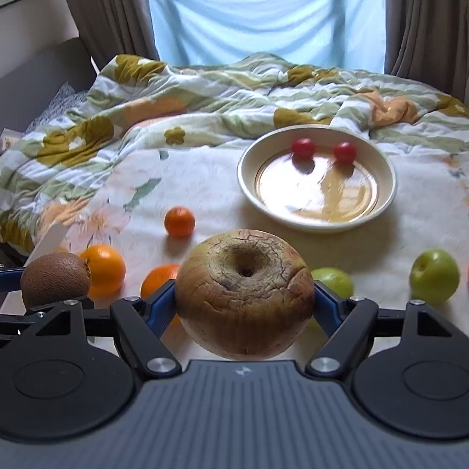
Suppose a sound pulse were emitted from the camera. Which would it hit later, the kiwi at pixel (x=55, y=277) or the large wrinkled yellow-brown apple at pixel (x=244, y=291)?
The kiwi
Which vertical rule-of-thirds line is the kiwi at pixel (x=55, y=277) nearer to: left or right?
Left
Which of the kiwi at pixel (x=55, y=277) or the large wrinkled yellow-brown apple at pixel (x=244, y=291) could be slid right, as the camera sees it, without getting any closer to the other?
The large wrinkled yellow-brown apple
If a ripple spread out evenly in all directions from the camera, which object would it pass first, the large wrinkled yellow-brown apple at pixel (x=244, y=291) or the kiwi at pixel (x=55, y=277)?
The large wrinkled yellow-brown apple
